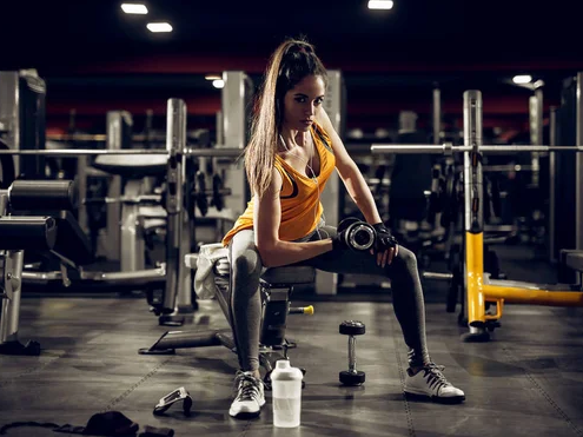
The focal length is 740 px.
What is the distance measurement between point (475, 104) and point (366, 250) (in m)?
1.62

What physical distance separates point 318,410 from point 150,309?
7.75 feet

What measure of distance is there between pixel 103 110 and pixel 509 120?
864cm

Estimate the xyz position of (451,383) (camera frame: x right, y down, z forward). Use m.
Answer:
(0.54, 0.56, 2.51)

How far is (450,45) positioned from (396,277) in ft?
22.5

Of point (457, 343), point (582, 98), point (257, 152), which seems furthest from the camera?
point (582, 98)

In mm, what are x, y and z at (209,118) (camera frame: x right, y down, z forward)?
(-1740, -2113, 15509)

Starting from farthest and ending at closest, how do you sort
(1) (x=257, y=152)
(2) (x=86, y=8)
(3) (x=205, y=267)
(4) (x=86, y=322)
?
(2) (x=86, y=8) → (4) (x=86, y=322) → (3) (x=205, y=267) → (1) (x=257, y=152)

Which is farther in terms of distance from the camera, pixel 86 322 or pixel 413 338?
pixel 86 322

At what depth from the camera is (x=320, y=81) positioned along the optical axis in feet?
7.06

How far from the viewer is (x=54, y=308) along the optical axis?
14.6 feet

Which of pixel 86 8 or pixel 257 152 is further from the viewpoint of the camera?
pixel 86 8

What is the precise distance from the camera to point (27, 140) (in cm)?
467

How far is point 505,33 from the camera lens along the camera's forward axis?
808cm

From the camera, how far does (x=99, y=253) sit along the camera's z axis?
7983 millimetres

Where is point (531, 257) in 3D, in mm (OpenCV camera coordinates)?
(2703, 437, 8292)

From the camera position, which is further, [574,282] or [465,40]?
[465,40]

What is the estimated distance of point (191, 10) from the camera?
748cm

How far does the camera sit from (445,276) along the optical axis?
14.1 feet

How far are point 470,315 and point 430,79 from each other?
28.4 feet

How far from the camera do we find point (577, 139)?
5246mm

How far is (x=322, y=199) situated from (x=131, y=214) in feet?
4.86

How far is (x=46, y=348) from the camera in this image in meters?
3.18
